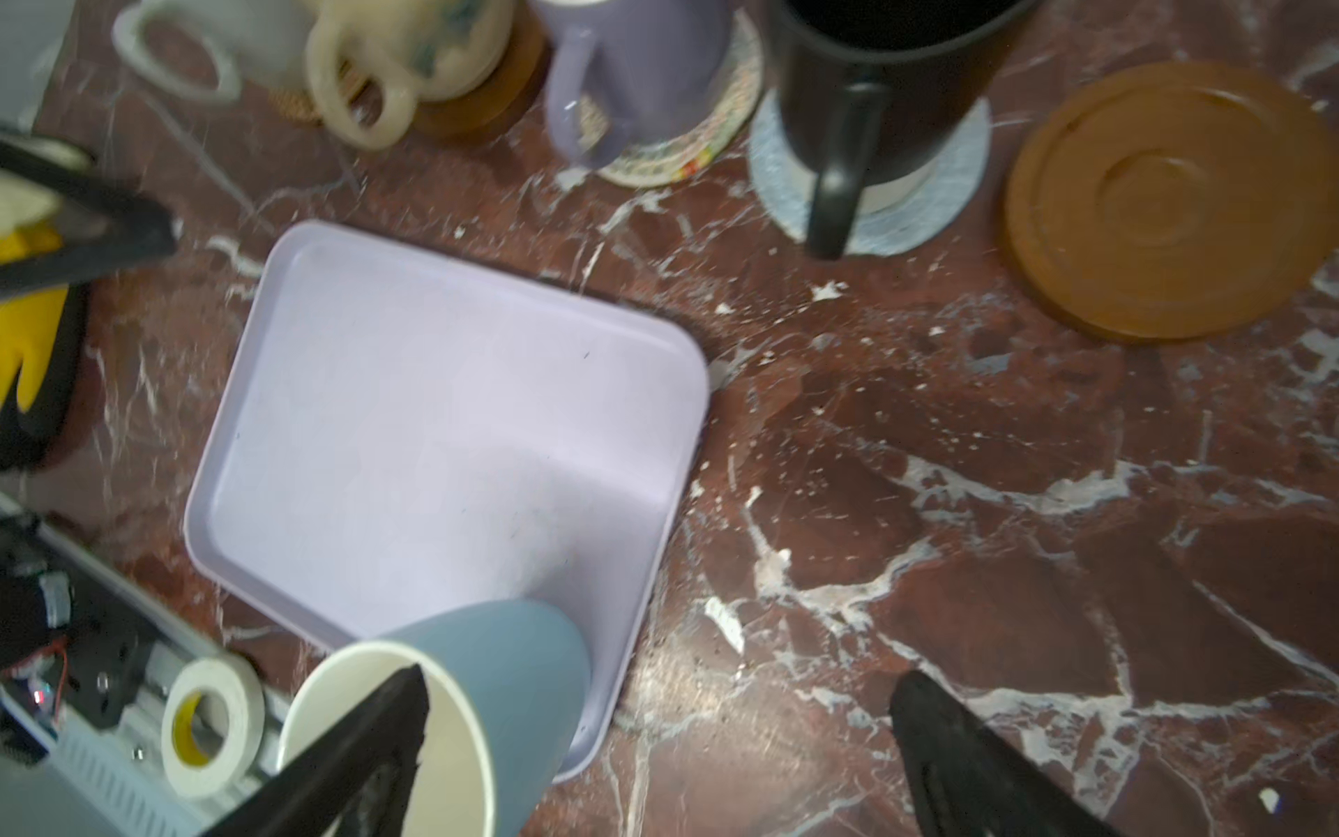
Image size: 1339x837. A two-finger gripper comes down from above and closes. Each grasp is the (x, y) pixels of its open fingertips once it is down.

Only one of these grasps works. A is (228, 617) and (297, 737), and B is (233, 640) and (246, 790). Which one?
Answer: B

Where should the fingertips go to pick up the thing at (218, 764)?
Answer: [[211, 642], [238, 799]]

